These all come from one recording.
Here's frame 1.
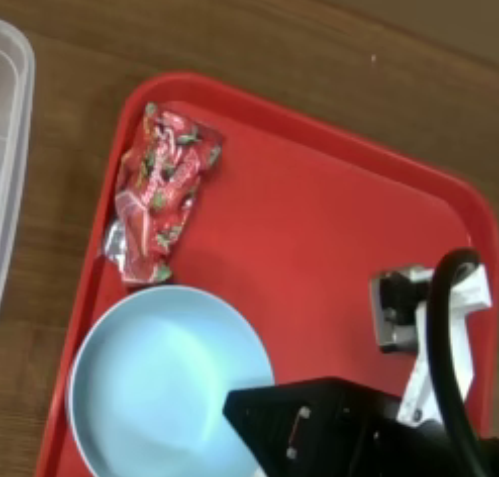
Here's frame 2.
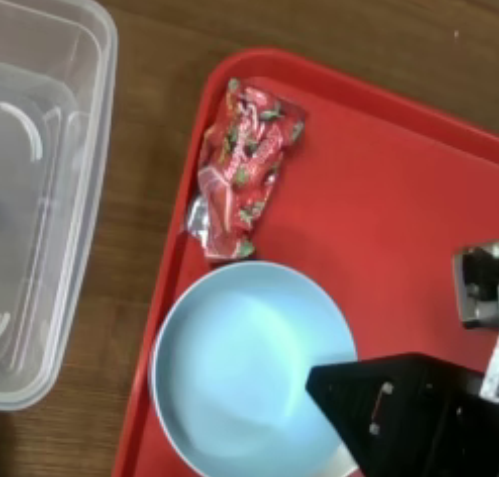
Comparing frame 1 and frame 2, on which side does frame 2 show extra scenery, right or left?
left

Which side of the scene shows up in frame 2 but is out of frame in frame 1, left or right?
left

